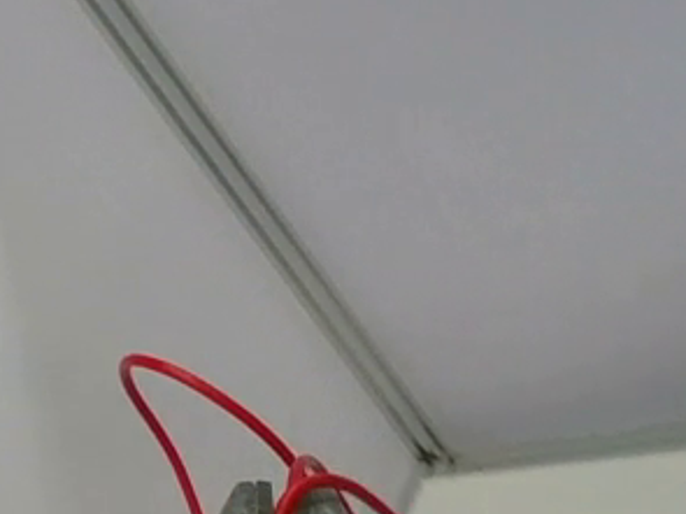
Q1. Give me the range from the camera to point <347, 82>. (Unit: millimeters) Use a full sentence.
A1. The camera sees point <347, 82> at a depth of 924 millimetres.

Q2. How much distance separates the camera from point <156, 275> in millimeters? Use a full sentence.
A2. Point <156, 275> lies at roughly 928 millimetres from the camera.

Q3. For this image, determine the depth of point <89, 161>. (Unit: millimeters) Use a full sentence.
A3. In this image, the depth of point <89, 161> is roughly 901 millimetres.

Q4. I'd like the distance from the camera to point <252, 373>. (Unit: millimeters) Use a full sentence.
A4. Along the camera's viewing axis, point <252, 373> is 992 millimetres out.

Q5. Depth reading at point <491, 210> in millimeters? Use a full sentence.
A5. Point <491, 210> appears at a camera distance of 953 millimetres.

Q6. Quick one: depth of point <117, 66> in millimeters? Use a full sentence.
A6. The camera is separated from point <117, 66> by 960 millimetres.

Q7. what is distance of point <261, 396> to the camera
(Unit: millimeters) Use a full sentence.
A7. From where the picture was taken, point <261, 396> is about 996 millimetres away.

